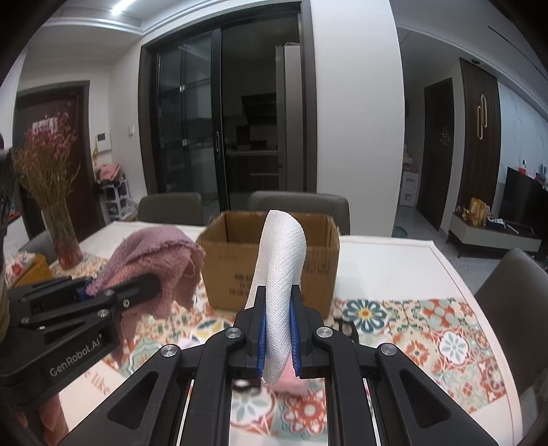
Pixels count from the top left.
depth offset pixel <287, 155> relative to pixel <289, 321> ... 148.9 centimetres
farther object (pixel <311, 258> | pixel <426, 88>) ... pixel <426, 88>
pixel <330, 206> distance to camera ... 70.8 centimetres
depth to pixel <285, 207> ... 74.7 centimetres
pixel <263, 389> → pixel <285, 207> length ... 59.8 centimetres
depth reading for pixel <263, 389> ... 24.8 centimetres
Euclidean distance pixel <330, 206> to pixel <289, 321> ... 65.1 centimetres
